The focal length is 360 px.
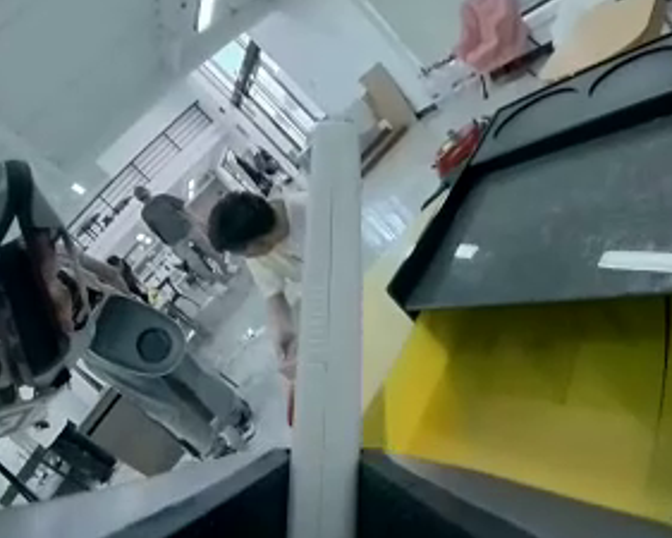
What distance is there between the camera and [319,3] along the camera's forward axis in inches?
165.01

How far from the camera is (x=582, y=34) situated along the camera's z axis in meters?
1.309

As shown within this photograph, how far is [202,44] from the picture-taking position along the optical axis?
13.590ft

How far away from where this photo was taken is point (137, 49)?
10.713ft

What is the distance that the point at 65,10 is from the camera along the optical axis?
196.5cm

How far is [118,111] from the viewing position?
12.911ft

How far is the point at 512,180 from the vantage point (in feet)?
0.860

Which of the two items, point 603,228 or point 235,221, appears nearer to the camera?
point 603,228

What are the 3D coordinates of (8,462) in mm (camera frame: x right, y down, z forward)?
(-4813, 2820, 3807)

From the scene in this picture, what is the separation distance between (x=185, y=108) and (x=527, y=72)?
20.369 ft

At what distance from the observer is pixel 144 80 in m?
3.987

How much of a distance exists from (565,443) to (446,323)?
116 millimetres

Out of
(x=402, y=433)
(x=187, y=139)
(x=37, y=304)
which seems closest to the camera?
(x=37, y=304)

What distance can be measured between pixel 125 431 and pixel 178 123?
20.621ft

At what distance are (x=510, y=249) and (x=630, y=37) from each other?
4.911ft

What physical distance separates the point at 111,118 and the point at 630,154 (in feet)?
16.704

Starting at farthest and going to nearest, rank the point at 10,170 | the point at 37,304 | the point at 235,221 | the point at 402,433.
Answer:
the point at 235,221, the point at 402,433, the point at 37,304, the point at 10,170

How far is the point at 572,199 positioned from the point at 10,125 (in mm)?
3827

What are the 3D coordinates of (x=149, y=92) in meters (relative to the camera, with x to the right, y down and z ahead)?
(-2.350, -2.263, 4.057)

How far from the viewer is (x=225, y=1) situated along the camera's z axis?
154.08 inches

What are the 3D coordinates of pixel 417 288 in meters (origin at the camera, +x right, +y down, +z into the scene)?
(0.058, 0.013, 0.254)

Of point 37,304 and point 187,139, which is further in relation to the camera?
point 187,139

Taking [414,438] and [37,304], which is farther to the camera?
[414,438]
